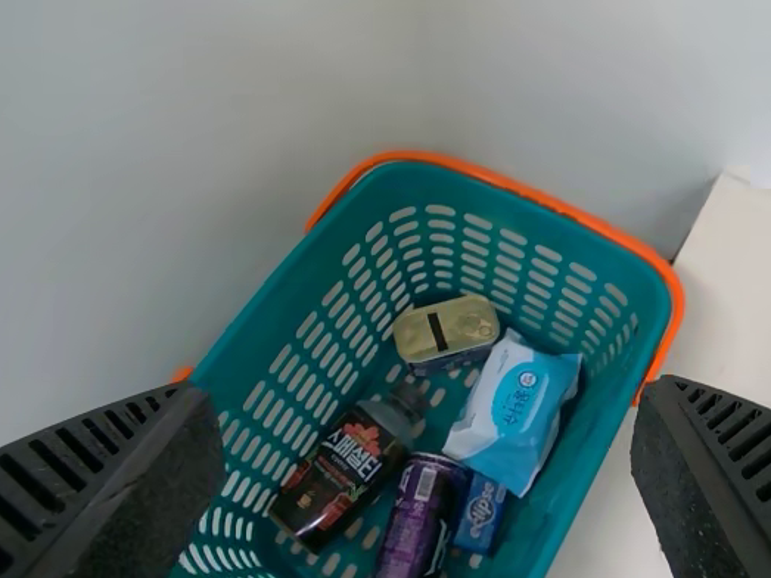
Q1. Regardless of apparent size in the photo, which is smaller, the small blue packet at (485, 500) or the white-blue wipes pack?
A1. The small blue packet.

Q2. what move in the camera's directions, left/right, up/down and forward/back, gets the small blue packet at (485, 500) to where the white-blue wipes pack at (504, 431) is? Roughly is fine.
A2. 2 centimetres right; 6 centimetres up; 0 centimetres back.

